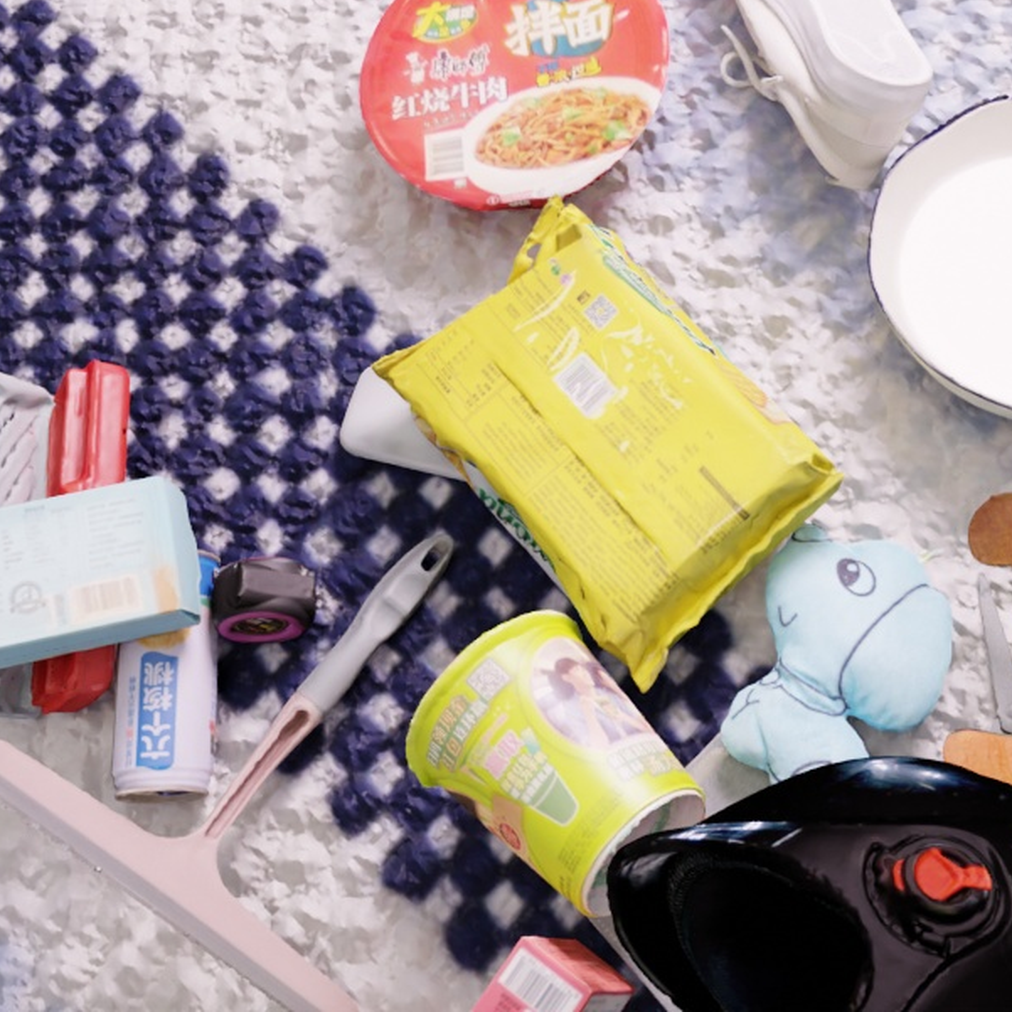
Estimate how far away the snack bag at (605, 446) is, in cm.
83.4
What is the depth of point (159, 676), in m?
0.831
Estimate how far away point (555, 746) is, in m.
0.709
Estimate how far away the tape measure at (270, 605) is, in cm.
86.3
